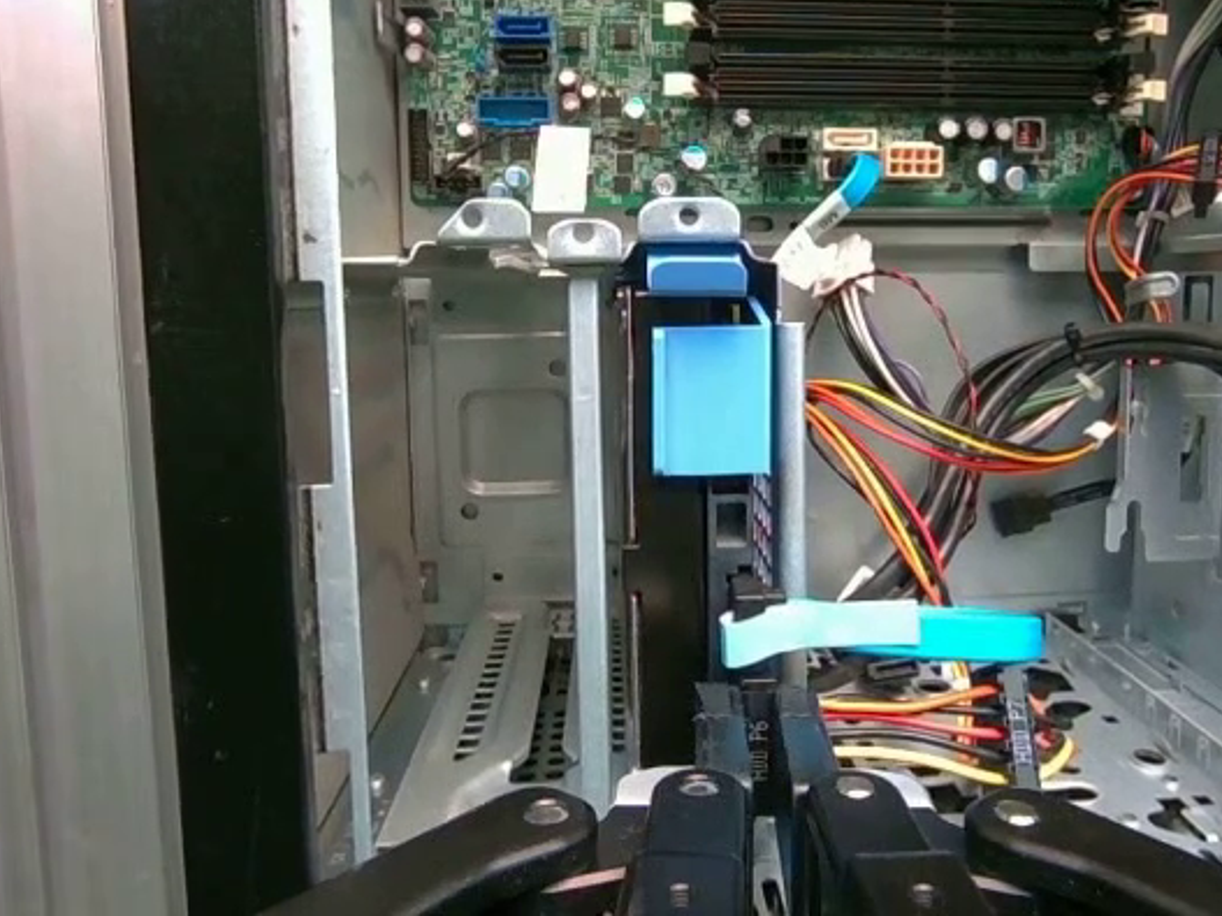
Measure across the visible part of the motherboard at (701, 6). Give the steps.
Real size: about 23.3 cm
Edges: (399, 6), (1153, 6)
Size in the image = 1153 - 399 = 754 px
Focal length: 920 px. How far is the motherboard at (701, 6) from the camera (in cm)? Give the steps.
Distance = focal length * real size / size in the image = 920 * 23.3 / 754 = 28.4 cm
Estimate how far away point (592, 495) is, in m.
0.160
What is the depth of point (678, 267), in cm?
15.0
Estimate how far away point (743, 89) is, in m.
0.284
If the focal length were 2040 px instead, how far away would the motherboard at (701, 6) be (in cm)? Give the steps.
Distance = focal length * real size / size in the image = 2040 * 23.3 / 754 = 63.0 cm
